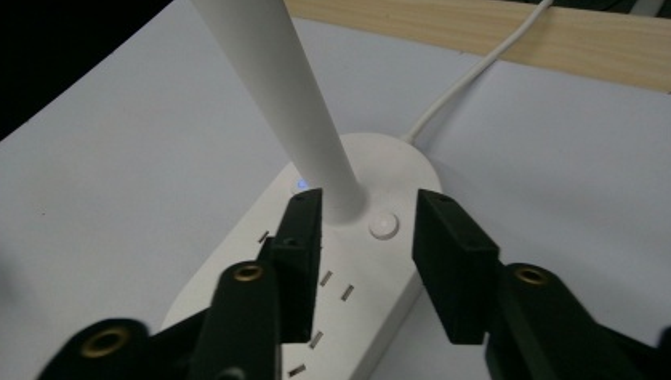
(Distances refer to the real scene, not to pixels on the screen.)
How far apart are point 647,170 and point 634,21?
5.55 inches

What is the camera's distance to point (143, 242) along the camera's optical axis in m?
0.251

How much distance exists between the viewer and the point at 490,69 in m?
0.245

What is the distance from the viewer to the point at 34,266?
270 millimetres

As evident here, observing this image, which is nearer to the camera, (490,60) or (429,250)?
(429,250)

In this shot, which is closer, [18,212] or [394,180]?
[394,180]

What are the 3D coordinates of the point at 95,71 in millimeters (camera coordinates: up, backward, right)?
(144, -418, -292)

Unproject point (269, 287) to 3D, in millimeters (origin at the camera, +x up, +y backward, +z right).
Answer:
(-18, -65, -12)

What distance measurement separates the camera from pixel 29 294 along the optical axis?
25.6 centimetres

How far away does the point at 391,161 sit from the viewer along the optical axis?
0.626 feet

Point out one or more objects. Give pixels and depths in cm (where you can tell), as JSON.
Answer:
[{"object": "round button", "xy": [383, 225], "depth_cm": 16.9}, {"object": "blue light", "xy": [303, 185]}, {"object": "stem", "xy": [316, 149], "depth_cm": 13.2}]

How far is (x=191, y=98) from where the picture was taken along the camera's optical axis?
329 millimetres

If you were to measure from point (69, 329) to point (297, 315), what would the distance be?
237mm

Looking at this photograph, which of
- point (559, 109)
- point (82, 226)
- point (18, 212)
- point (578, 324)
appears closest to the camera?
point (578, 324)

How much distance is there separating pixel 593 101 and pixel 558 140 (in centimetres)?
3.6

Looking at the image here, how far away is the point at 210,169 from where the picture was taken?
0.271m

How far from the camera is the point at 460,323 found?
0.077 meters

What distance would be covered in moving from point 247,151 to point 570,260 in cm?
21.8
